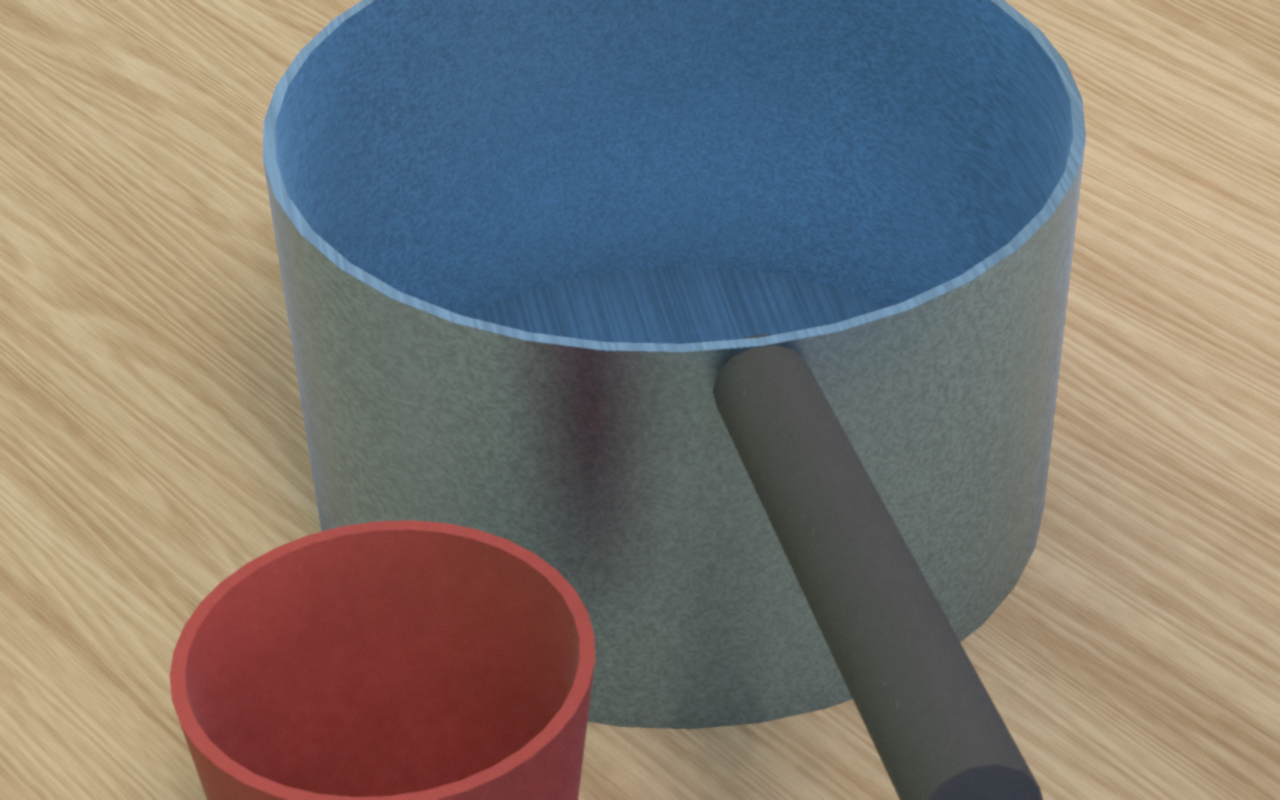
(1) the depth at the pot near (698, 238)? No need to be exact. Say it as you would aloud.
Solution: Eighty-two centimetres
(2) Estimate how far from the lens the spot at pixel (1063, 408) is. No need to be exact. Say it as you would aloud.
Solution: Seventy-seven centimetres
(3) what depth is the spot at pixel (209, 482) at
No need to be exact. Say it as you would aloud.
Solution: Seventy-six centimetres
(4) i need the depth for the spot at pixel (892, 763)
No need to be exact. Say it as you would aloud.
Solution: Forty-eight centimetres
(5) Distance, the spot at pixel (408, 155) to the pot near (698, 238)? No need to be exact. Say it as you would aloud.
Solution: Ten centimetres
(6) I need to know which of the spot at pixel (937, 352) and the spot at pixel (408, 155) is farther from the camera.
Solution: The spot at pixel (408, 155)
